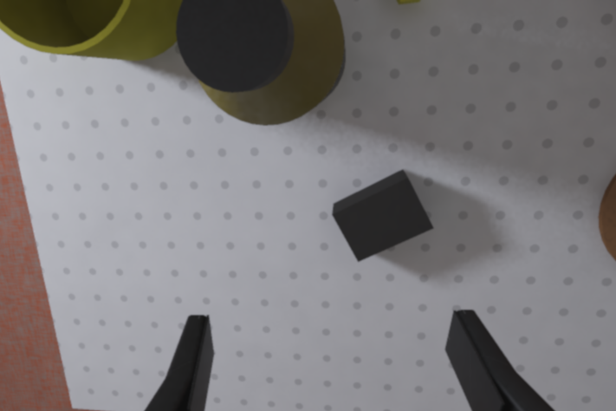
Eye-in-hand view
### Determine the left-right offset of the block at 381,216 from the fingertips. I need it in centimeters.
right: 4.4cm

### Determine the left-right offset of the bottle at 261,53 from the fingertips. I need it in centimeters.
left: 2.2cm

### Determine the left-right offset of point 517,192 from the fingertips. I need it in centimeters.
right: 12.8cm

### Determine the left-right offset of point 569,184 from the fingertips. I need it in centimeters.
right: 15.6cm

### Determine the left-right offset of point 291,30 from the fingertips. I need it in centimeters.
left: 1.4cm

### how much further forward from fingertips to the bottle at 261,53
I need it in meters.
approximately 0.012m

